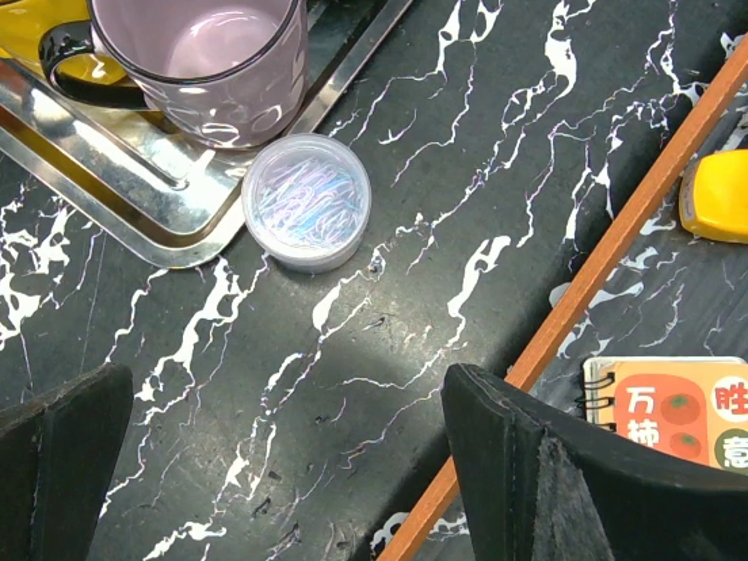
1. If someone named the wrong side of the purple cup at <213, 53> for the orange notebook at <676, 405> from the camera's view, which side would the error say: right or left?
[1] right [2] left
[2] left
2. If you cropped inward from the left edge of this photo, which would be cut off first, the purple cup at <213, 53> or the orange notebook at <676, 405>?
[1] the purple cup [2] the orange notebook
[1] the purple cup
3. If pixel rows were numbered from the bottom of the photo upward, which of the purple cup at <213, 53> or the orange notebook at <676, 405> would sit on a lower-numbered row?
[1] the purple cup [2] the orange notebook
[2] the orange notebook
